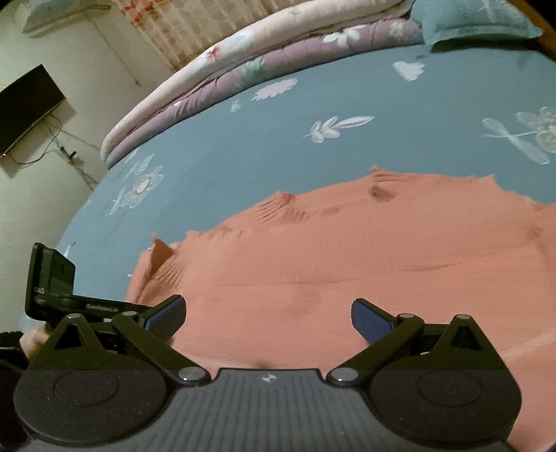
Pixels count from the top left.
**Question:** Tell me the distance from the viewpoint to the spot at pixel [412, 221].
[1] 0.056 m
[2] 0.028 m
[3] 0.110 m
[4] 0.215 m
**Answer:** [4]

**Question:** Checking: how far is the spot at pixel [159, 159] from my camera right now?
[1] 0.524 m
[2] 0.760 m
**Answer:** [2]

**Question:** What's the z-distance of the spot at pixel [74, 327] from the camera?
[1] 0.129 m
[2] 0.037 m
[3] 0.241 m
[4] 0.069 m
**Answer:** [4]

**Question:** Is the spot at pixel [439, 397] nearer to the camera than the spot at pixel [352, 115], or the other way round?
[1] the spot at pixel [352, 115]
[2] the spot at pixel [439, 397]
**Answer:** [2]

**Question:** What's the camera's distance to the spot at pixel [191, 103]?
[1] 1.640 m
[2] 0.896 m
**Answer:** [2]

